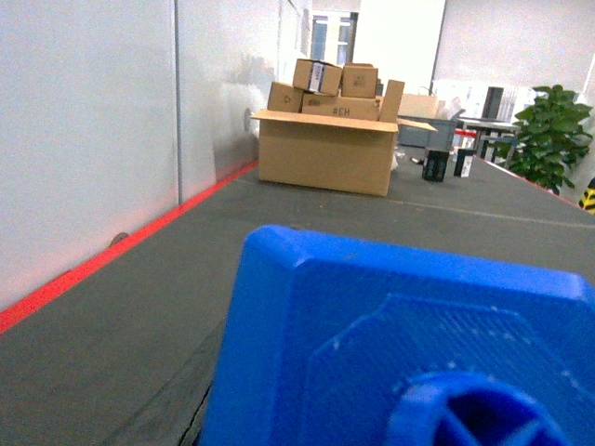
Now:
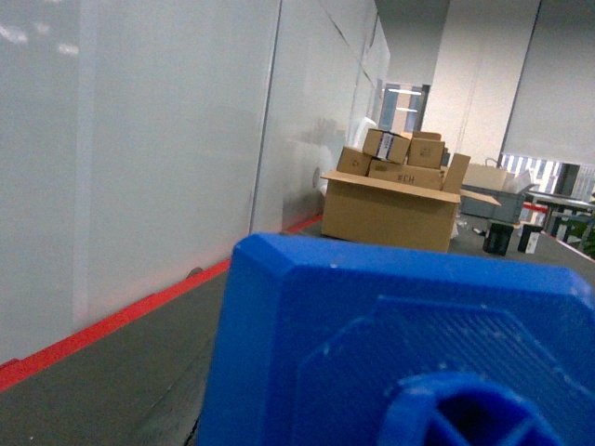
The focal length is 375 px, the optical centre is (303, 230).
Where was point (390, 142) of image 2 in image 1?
[322, 73]
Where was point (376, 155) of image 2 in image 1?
[308, 88]
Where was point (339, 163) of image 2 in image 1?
[270, 101]
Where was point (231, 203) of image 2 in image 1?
[151, 157]
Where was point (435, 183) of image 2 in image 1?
[371, 113]
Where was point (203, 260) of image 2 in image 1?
[126, 224]
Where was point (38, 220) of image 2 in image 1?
out of view
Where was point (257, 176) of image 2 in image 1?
[178, 122]
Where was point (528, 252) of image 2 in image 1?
[463, 175]
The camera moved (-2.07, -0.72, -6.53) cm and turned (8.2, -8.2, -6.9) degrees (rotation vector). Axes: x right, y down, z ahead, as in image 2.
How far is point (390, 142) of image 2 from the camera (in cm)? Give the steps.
In image 1: (322, 73)
Lens distortion: small
Corrected for the turn = (322, 73) rotated by (-8.2, 8.2, 6.9) degrees = (390, 137)
Parallax in y = 137 - 142 = -5 px, too small to triangulate
Estimated depth ≈ 137.9 cm
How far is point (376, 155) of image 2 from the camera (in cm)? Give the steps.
In image 1: (308, 88)
Lens distortion: small
Corrected for the turn = (308, 88) rotated by (-8.2, 8.2, 6.9) degrees = (374, 150)
Parallax in y = 150 - 155 = -5 px, too small to triangulate
Estimated depth ≈ 141.0 cm
